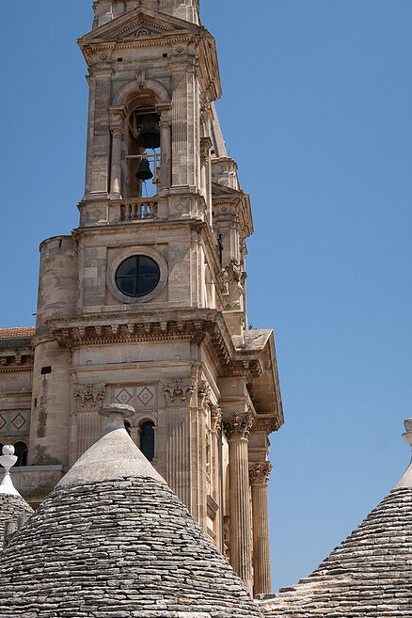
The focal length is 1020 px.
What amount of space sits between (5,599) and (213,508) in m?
22.5

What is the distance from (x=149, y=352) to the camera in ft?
104

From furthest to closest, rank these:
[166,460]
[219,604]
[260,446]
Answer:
[260,446] > [166,460] > [219,604]

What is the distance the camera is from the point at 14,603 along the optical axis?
10817 millimetres

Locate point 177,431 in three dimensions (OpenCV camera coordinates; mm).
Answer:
(-864, 3631, 30717)

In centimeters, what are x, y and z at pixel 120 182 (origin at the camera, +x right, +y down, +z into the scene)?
(-294, -435, 3482)

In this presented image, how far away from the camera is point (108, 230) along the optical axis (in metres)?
33.1

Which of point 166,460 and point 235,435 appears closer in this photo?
point 166,460

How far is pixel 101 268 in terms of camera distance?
32.9 m

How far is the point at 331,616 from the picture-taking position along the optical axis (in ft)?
42.4

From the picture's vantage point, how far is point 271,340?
40536 millimetres

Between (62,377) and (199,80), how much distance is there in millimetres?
11736

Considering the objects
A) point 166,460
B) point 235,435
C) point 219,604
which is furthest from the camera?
point 235,435

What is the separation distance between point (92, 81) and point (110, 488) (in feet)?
84.0

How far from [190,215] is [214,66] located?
8.23 m

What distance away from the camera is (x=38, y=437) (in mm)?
31873

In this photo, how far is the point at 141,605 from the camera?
33.3 feet

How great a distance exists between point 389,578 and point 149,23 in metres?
26.3

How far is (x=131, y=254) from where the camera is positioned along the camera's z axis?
33008 mm

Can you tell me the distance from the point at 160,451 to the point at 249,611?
20036 mm

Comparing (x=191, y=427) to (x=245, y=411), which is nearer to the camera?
(x=191, y=427)

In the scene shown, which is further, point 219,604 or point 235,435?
point 235,435

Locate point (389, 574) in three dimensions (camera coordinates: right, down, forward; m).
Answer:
(2.32, 3.33, 13.22)
